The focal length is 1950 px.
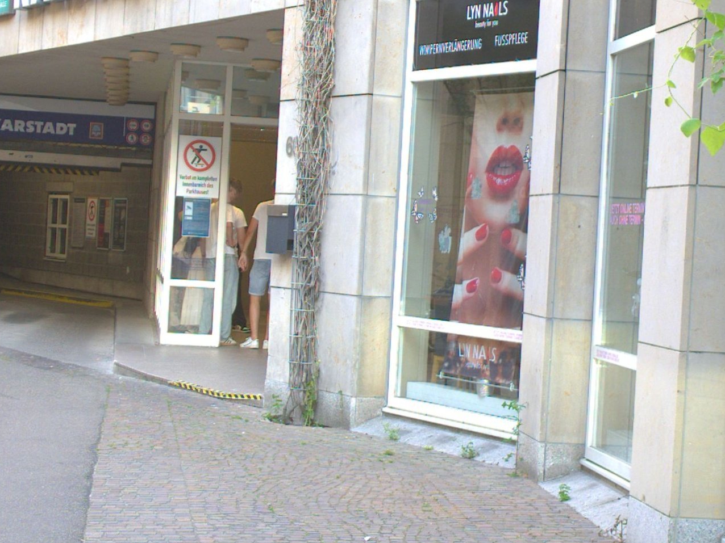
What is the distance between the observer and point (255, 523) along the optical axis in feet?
32.7

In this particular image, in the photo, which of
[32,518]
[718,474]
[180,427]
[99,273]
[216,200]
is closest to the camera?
[718,474]

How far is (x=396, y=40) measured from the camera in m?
14.4

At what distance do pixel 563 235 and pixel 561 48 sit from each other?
1221 millimetres

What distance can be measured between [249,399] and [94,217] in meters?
18.5

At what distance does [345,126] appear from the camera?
14.9 metres

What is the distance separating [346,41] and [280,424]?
9.68ft

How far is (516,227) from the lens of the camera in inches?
533

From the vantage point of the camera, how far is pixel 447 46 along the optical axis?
14.1 meters

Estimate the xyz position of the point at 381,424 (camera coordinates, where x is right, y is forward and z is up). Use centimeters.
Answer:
(14, 1450, -113)

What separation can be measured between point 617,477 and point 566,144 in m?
2.06

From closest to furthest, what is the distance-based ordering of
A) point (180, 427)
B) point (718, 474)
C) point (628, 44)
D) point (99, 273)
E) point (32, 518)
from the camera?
1. point (718, 474)
2. point (32, 518)
3. point (628, 44)
4. point (180, 427)
5. point (99, 273)

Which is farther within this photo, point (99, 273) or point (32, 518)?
point (99, 273)

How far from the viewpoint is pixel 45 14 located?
70.2ft

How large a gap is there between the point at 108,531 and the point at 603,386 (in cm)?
344

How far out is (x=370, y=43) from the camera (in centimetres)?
1462

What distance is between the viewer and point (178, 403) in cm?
1613

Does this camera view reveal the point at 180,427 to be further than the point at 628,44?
Yes

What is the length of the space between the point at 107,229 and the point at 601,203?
22722mm

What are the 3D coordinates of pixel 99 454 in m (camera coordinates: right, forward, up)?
(-1.70, 12.57, -1.17)

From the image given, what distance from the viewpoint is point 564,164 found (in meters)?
11.7

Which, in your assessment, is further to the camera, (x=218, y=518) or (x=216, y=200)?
(x=216, y=200)

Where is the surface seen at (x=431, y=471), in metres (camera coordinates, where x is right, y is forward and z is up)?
(0.44, 12.33, -1.25)
